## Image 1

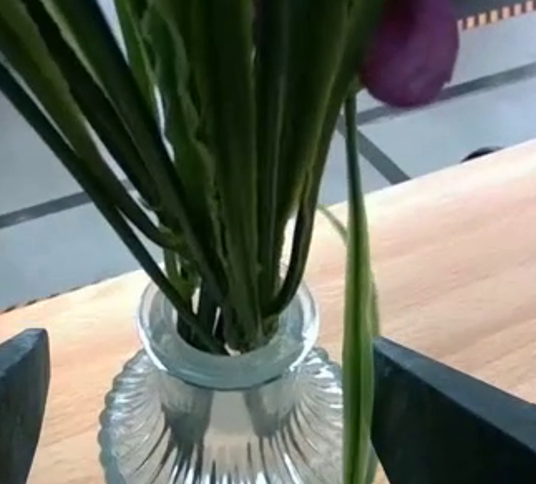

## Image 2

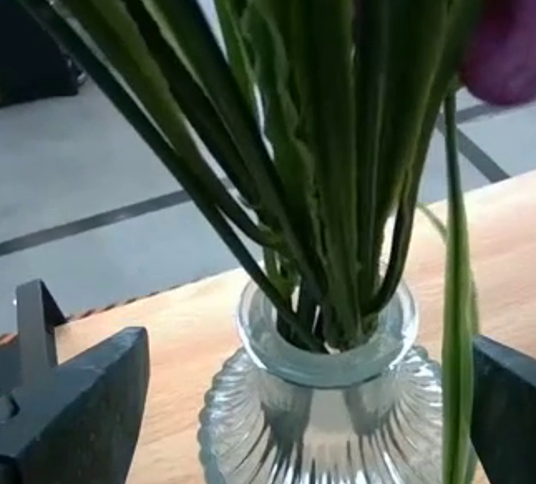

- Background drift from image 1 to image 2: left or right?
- Right
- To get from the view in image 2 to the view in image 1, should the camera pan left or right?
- Right
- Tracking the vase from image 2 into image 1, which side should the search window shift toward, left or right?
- Left
